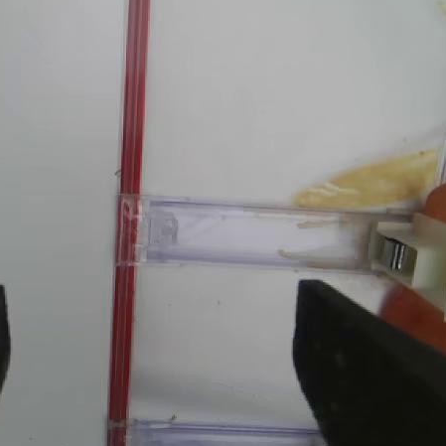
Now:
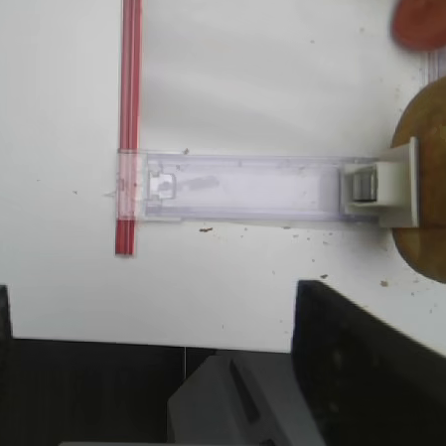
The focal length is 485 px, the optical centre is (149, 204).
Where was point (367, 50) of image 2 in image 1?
hidden
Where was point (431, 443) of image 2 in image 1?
on the gripper
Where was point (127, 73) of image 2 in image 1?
[117, 350]
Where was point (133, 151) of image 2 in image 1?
[122, 419]
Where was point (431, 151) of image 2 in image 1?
out of view
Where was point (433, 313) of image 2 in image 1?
out of view
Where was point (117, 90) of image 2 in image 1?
[107, 366]
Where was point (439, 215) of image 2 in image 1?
out of view
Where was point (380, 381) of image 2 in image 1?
on the gripper
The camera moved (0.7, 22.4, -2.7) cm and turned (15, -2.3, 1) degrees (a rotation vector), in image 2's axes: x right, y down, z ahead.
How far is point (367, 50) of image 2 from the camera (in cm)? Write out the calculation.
Same point in image 1: hidden, so can't triangulate
Depth by eye ≈ 26.7 cm
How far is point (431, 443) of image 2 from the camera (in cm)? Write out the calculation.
Same point in image 1: it moves with the camera, so can't triangulate
Depth by eye ≈ 6.5 cm
